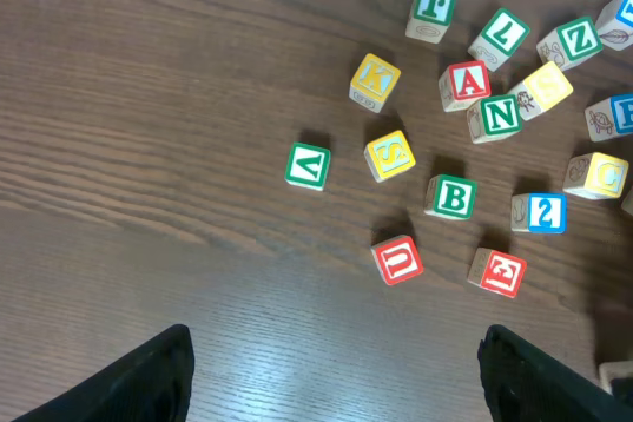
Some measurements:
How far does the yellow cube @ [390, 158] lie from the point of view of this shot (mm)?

295 millimeters

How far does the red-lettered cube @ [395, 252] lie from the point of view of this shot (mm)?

293 millimeters

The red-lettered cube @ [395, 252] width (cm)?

3.2 centimeters

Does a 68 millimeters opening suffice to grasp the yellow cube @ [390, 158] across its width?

yes

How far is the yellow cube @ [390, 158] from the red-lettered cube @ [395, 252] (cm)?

7.2 centimeters

